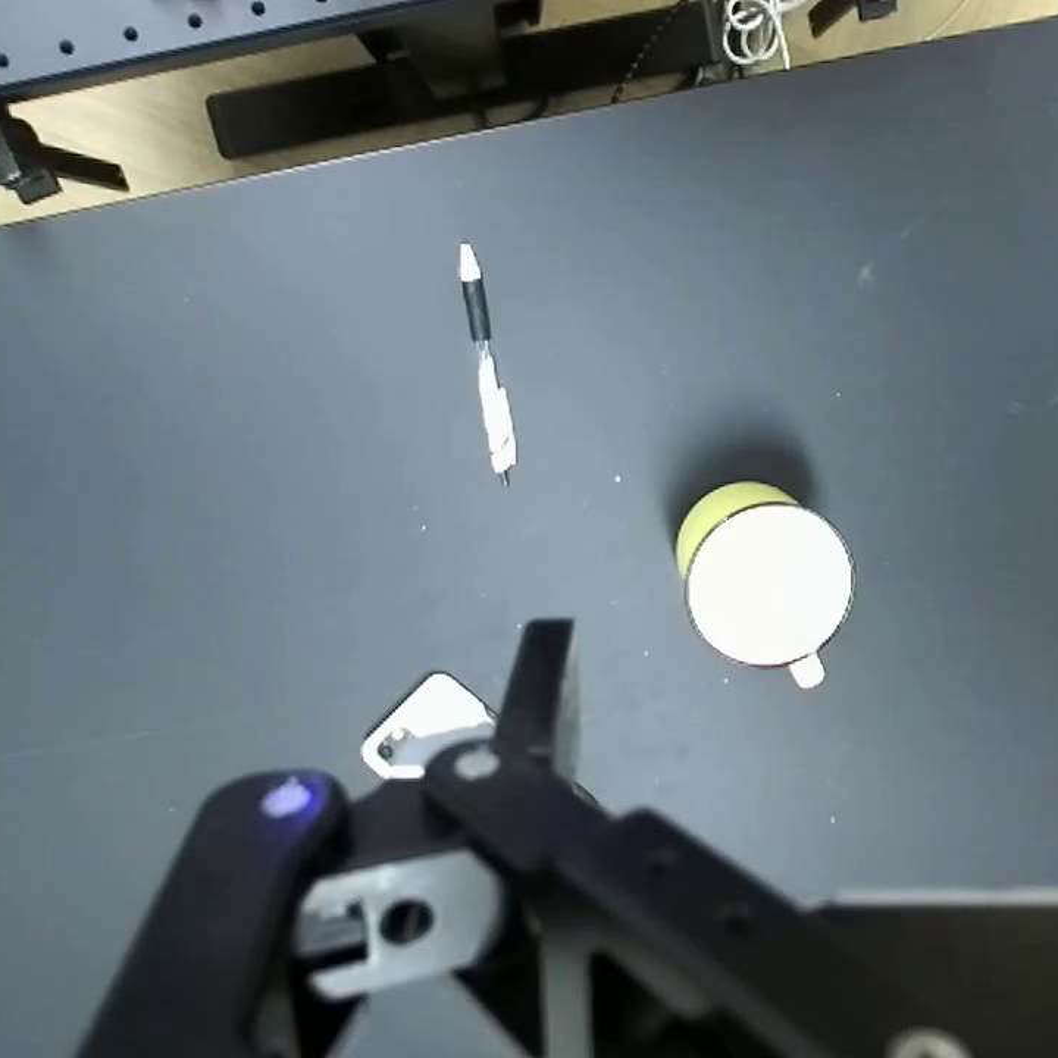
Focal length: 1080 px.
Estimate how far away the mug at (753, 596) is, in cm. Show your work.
Real size ≈ 9.6 cm
Endpoints: (730, 657), (792, 497)
Size in pixels = √((792 - 730)² + (657 - 497)²) = 172 px
Depth = focal length × real size / size in pixels = 1080 × 9.6 / 172 = 60.3 cm
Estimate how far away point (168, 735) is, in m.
0.667
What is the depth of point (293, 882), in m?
0.096
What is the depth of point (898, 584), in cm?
70.0
